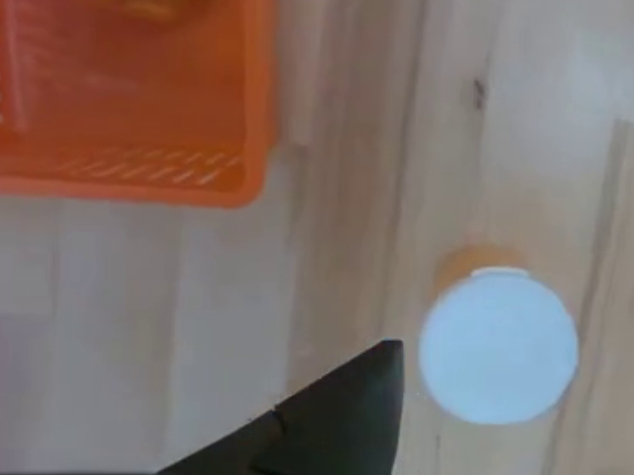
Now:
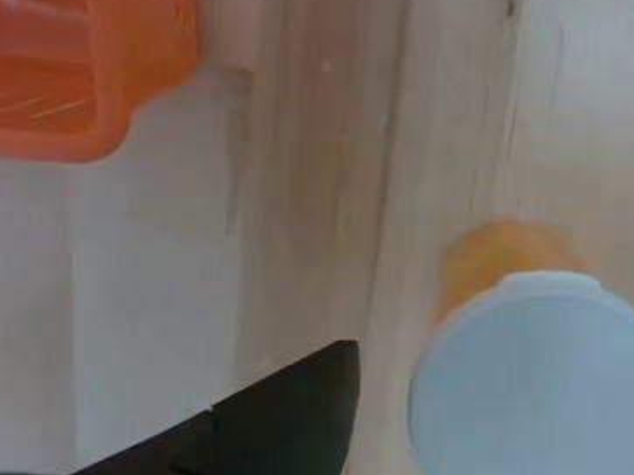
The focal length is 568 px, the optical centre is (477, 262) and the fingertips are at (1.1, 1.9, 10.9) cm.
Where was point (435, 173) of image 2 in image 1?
[429, 212]
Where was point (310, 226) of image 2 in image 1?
[343, 251]
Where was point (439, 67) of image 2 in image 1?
[432, 142]
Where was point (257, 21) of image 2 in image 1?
[312, 114]
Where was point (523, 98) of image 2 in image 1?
[488, 161]
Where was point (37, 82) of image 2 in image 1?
[200, 160]
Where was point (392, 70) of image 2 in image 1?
[400, 145]
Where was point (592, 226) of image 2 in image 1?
[538, 247]
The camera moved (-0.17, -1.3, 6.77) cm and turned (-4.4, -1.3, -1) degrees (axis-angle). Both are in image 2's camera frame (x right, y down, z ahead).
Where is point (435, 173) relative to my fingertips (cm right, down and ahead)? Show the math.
Same point in image 1: (429, 212)
Lens distortion: small
Corrected for the turn = (429, 212) rotated by (4.4, 1.3, 1) degrees = (443, 167)
Disparity in x = 443 - 435 = 8 px, too small to triangulate
Depth by eye ≈ 14.7 cm
Right of the camera = (x - centre x) * depth / focal length = (435 - 477) * 14.7 / 568 = -1.1 cm
Down from the camera = (y - centre y) * depth / focal length = (173 - 262) * 14.7 / 568 = -2.3 cm
Offset = (right, down, depth) - fingertips = (-1.1, -2.3, 14.7) - (1.1, 1.9, 10.9) = (-2.2, -4.2, 3.8) cm
Between the fingers? no
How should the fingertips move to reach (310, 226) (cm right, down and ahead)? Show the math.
Same point in image 1: (343, 251)
Lens distortion: small
Corrected for the turn = (343, 251) rotated by (4.4, 1.3, 1) degrees = (357, 205)
Disparity in x = 357 - 310 = 47 px
Pixels from centre = 357 - 477 = -120 px
Depth = (focal length * move right - pixels from centre * move ahead) / disparity = (568 * (-0.17) - (-120) * 6.77) / 47 = (-96.56 - (-812.4)) / 47 = 715.84 / 47 = 15.2 cm
Right of the camera = (x - centre x) * depth / focal length = (310 - 477) * 15.2 / 568 = -4.5 cm
Down from the camera = (y - centre y) * depth / focal length = (226 - 262) * 15.2 / 568 = -1.0 cm
Offset = (right, down, depth) - fingertips = (-4.5, -1.0, 15.2) - (1.1, 1.9, 10.9) = (-5.6, -2.9, 4.3) cm
Between the fingers? no
